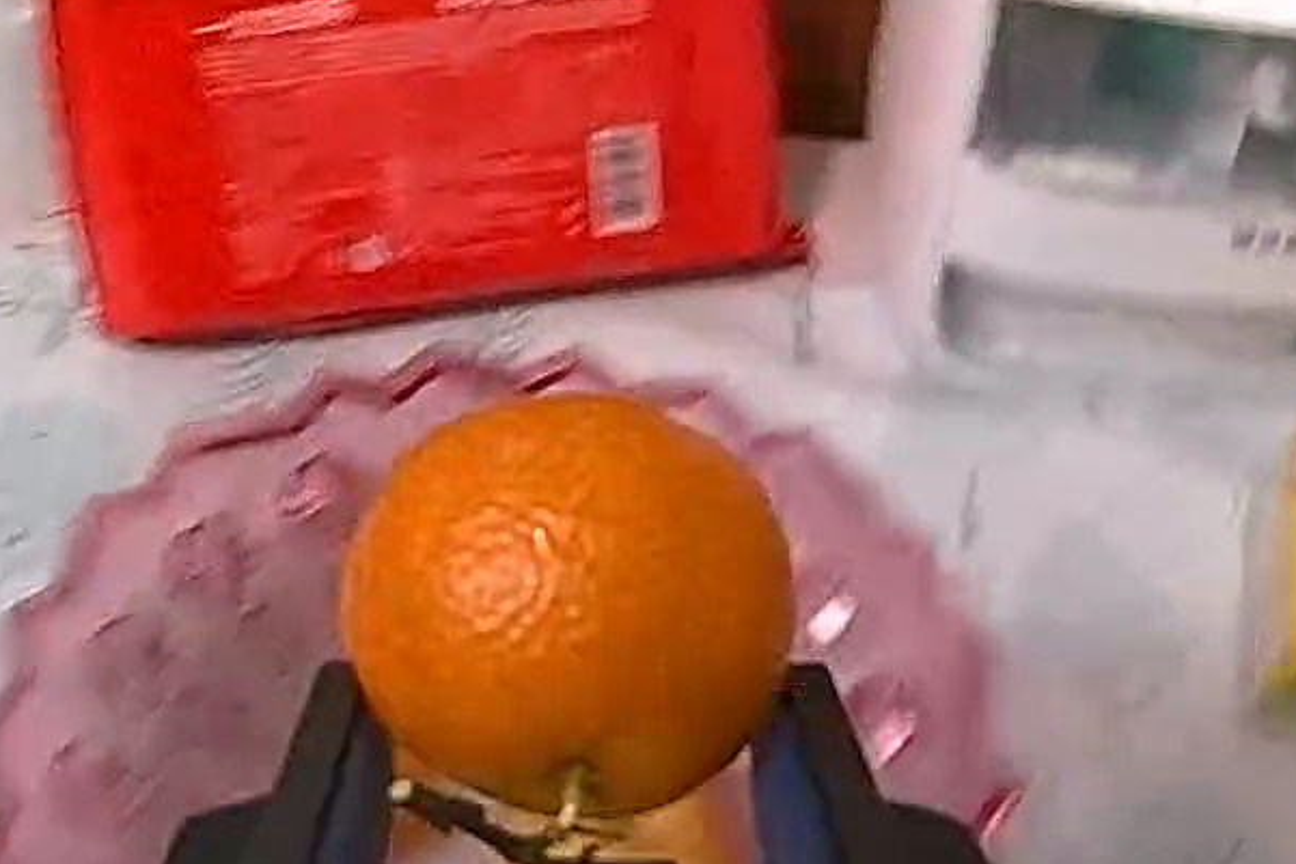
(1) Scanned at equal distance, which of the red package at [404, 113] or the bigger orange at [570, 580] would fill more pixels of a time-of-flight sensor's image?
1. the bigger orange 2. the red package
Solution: 2
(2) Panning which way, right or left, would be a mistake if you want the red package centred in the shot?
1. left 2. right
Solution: 2
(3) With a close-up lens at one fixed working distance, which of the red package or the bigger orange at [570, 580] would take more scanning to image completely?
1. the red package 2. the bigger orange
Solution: 1
